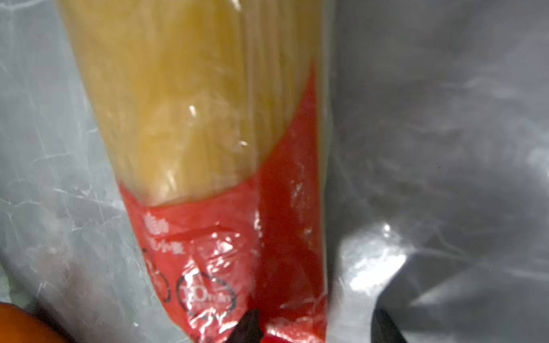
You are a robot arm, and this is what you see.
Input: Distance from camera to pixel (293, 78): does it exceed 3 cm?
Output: Yes.
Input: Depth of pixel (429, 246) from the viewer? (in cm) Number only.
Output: 7.3
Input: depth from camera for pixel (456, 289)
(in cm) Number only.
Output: 7.3
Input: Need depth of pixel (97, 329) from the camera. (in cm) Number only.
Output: 25.9
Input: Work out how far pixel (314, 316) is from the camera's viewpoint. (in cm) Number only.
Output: 8.4
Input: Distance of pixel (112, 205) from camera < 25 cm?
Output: Yes.
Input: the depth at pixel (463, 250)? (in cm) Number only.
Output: 6.8
